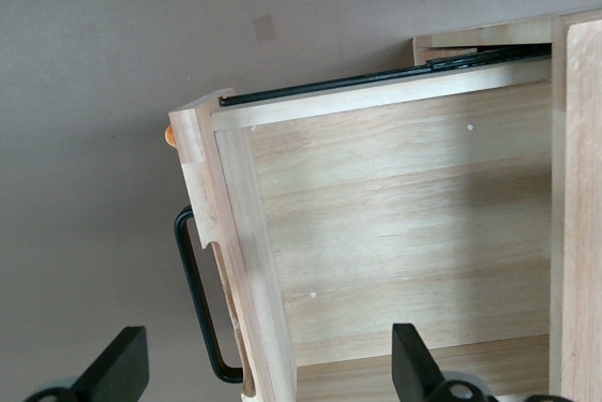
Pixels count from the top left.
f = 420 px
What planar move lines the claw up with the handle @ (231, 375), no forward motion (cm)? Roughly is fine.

4 centimetres left, then 15 centimetres down

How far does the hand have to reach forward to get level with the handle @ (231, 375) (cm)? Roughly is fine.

17 centimetres

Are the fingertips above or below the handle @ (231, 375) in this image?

above

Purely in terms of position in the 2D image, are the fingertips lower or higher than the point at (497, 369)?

higher

